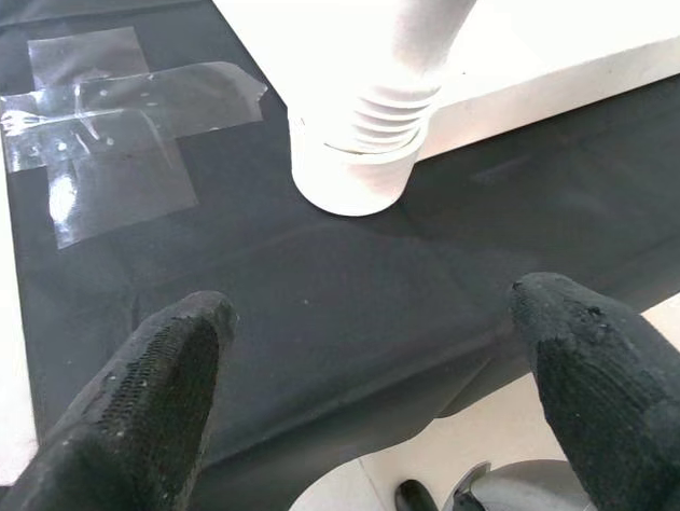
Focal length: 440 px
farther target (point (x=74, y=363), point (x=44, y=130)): Point (x=44, y=130).
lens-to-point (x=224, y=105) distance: 27.2 centimetres.
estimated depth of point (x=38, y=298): 20.2 centimetres.
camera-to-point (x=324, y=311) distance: 21.0 centimetres.
